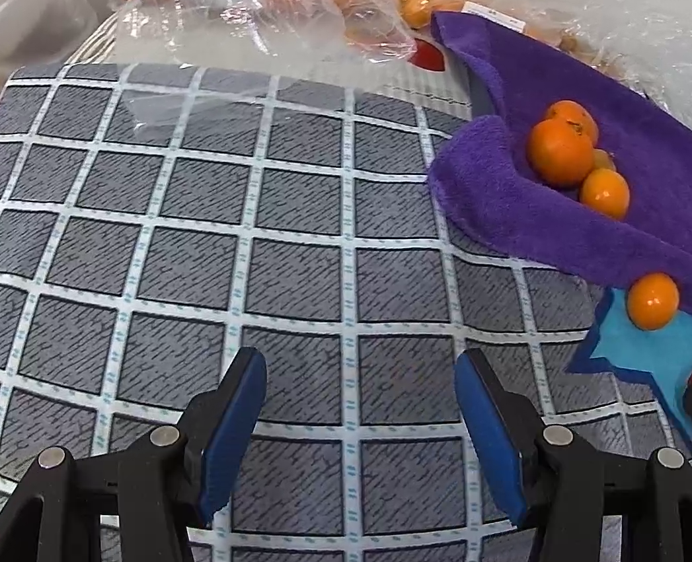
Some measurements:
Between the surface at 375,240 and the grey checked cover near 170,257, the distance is 8.4 cm.
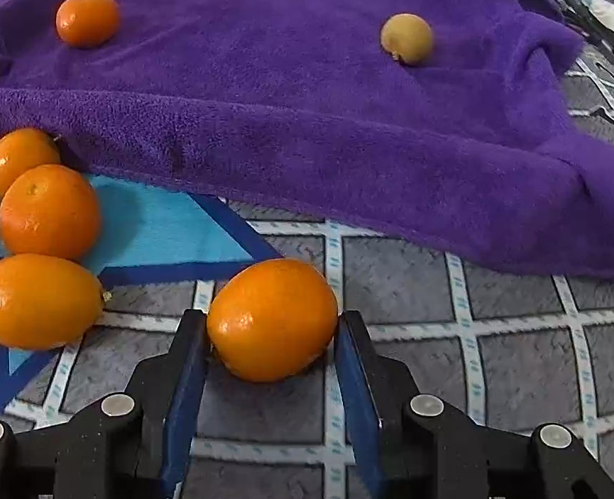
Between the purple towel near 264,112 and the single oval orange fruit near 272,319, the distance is 6.7 cm.
